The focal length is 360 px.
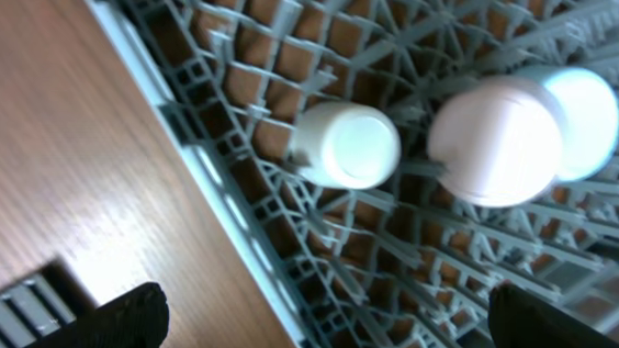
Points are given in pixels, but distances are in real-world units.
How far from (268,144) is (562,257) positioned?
13.48 inches

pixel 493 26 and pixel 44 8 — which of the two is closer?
pixel 44 8

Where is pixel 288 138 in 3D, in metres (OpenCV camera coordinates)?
(-0.020, -0.033, 0.341)

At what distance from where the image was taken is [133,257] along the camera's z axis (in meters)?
0.328

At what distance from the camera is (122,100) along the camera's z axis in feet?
1.034

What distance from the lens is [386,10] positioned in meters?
0.343

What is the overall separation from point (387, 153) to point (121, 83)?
9.27 inches

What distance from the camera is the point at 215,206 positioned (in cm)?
23.9

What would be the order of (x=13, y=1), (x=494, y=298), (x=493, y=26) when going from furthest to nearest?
(x=493, y=26), (x=13, y=1), (x=494, y=298)

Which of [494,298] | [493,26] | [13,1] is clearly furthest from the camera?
[493,26]

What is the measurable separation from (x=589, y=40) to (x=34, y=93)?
0.556 metres

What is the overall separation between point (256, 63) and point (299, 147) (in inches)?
3.82

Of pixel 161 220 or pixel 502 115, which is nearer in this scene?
pixel 502 115

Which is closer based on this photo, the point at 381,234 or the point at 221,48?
the point at 221,48

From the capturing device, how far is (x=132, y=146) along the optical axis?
1.050ft

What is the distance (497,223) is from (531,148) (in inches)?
6.01

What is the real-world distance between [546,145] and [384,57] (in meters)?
0.167

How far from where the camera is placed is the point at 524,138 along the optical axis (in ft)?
0.874

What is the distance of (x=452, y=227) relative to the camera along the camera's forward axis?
1.229 ft

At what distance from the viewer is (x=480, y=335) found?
38.4cm

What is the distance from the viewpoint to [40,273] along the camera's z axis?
0.989 ft

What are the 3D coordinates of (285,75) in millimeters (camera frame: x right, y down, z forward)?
(-22, -93, 337)

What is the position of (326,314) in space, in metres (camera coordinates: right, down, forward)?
(0.018, 0.143, 0.360)
